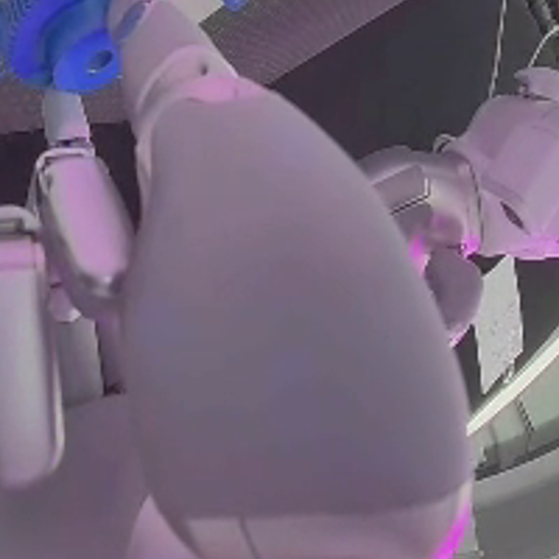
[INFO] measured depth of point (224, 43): 13 in
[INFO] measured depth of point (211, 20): 10 in
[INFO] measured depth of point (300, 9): 13 in
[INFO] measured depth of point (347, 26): 21 in
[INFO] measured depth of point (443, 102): 26 in
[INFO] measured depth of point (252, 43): 14 in
